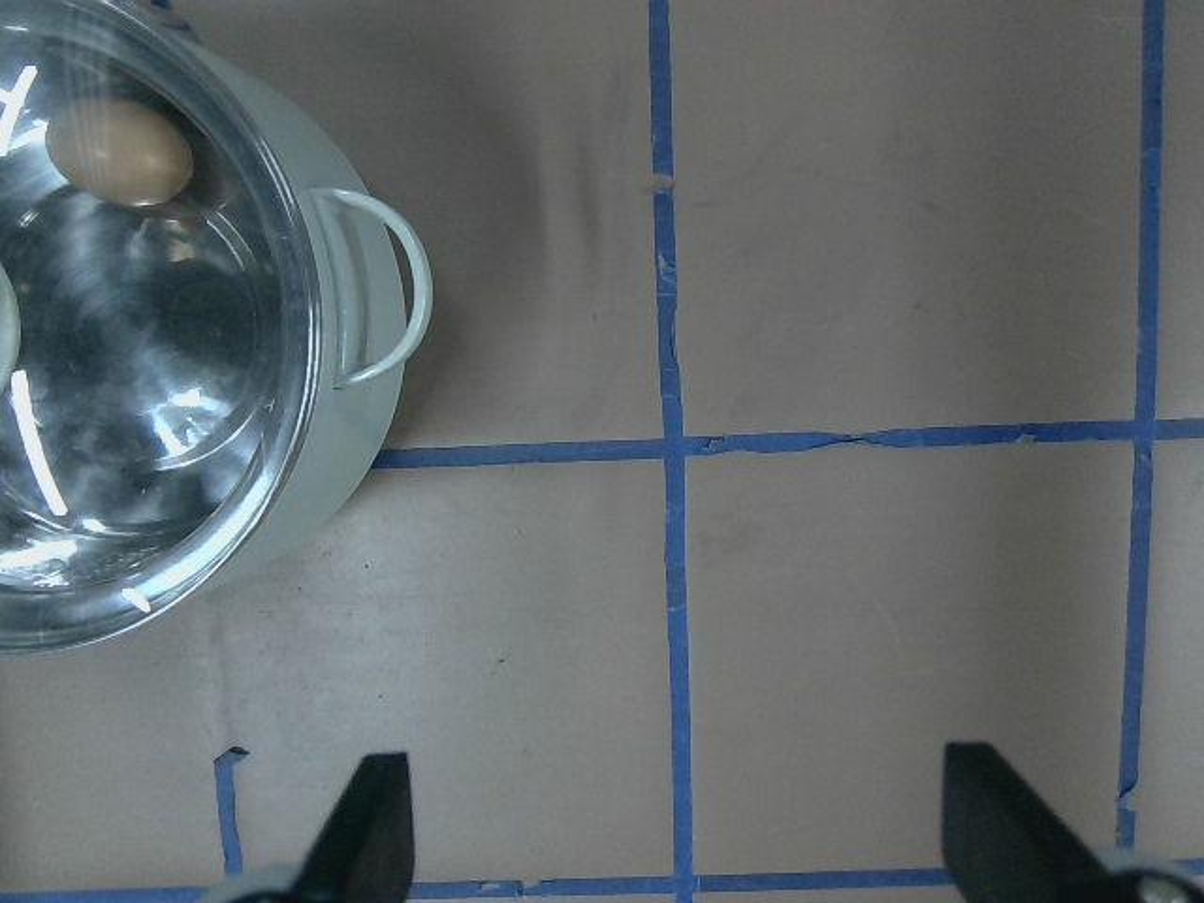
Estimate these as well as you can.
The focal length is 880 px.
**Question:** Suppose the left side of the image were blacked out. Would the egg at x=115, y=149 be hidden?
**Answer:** Yes

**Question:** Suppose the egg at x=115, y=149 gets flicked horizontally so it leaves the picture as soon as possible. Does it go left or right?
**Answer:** Left

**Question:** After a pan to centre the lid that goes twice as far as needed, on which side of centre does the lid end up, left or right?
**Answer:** Right

